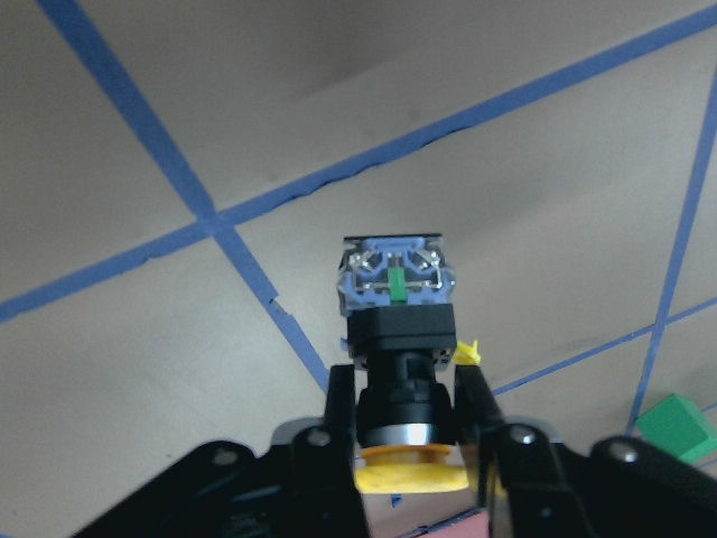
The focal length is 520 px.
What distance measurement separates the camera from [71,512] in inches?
13.20

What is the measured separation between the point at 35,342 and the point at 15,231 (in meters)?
0.06

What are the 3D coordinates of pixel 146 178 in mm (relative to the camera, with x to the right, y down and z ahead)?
(-82, -33, 193)

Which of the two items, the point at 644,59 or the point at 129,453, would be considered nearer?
the point at 644,59

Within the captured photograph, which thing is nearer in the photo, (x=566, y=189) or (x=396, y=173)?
(x=396, y=173)

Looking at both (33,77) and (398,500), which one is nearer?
(33,77)

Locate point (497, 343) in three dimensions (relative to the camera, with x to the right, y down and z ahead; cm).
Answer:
(8.6, 5.0, 34.4)

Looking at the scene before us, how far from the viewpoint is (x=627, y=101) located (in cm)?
23.7

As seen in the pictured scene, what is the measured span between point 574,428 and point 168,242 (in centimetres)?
42.0

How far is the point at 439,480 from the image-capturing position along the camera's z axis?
0.14 metres

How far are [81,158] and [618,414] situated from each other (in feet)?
1.63

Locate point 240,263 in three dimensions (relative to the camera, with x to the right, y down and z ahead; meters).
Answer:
(-0.057, -0.002, 0.234)

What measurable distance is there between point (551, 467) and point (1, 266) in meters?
0.21

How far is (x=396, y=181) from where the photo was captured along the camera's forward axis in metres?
0.23

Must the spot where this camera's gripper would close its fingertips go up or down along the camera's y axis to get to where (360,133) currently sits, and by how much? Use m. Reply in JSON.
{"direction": "up", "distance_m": 0.091}

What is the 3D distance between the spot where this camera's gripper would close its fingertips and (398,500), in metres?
0.37

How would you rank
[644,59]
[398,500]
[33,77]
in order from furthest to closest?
[398,500] > [644,59] > [33,77]

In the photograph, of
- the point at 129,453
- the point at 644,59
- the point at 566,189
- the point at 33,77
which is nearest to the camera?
the point at 33,77

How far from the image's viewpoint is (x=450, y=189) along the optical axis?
0.791ft

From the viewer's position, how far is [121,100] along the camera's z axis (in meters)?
0.17

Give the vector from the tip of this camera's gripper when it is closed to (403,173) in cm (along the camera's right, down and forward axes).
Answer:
(0.4, -7.9, 6.7)

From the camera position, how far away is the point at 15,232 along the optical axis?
0.19 m

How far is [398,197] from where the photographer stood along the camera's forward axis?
0.23 m

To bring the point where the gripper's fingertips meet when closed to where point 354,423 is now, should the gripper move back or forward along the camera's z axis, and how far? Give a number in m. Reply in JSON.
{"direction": "back", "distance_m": 0.025}

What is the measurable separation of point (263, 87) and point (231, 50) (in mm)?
16

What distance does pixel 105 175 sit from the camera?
0.616 feet

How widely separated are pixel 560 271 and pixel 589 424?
0.25 m
